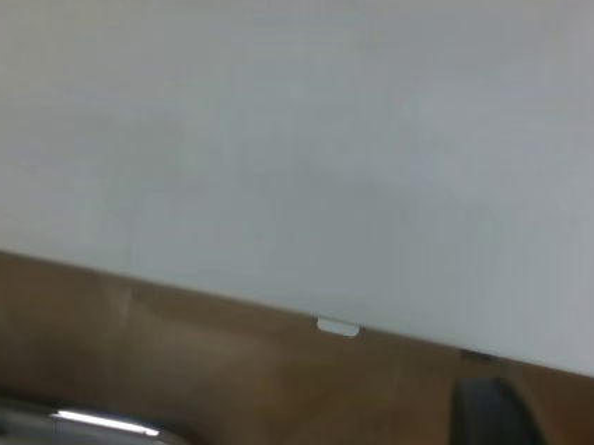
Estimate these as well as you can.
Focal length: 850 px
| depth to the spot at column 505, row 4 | 17 inches |
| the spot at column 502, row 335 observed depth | 16 inches |
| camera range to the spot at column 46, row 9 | 16 inches |
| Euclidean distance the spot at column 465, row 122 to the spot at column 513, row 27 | 2 inches |
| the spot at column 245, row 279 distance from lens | 16 inches |
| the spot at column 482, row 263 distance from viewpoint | 16 inches |
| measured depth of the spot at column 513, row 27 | 17 inches |
